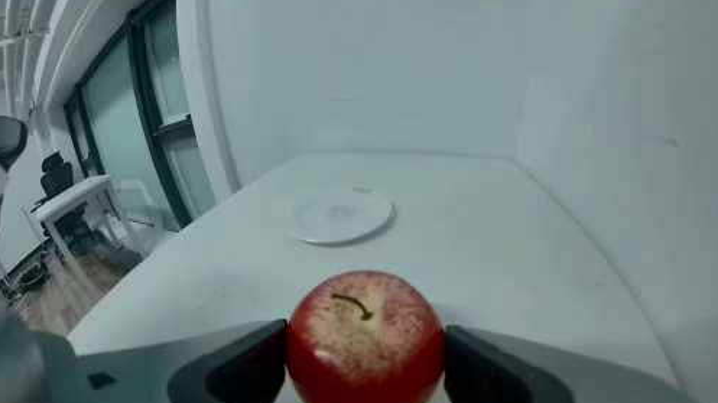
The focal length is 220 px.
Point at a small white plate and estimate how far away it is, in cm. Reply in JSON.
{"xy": [344, 218], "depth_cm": 30.0}
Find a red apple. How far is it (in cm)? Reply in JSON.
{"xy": [366, 350], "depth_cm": 6.9}
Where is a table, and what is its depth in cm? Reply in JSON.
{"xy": [522, 224], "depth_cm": 26.9}
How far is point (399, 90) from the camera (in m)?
0.507
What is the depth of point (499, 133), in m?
0.497
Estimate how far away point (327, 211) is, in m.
0.319
